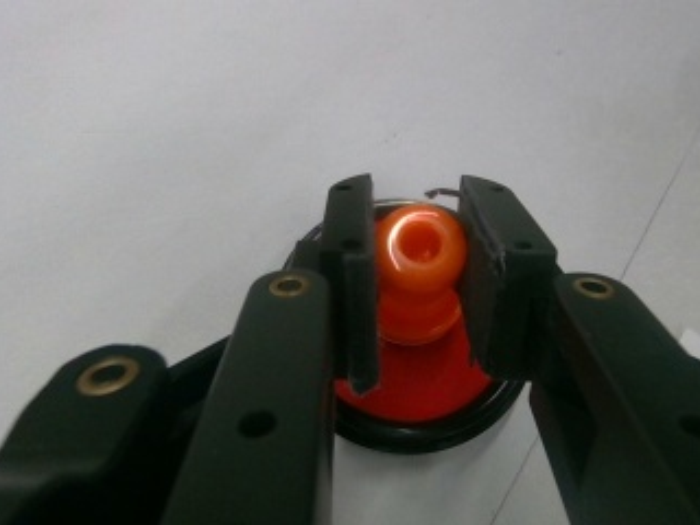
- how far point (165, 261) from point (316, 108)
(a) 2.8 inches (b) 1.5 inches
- (a) 2.8 inches
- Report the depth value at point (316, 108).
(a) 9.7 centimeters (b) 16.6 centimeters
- (b) 16.6 centimeters
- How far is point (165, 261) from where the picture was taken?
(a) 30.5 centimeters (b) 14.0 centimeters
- (b) 14.0 centimeters
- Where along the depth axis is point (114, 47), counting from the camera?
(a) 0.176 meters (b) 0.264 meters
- (a) 0.176 meters
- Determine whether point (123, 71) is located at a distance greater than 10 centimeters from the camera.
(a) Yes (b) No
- (a) Yes
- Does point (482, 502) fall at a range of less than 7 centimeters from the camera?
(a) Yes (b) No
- (b) No
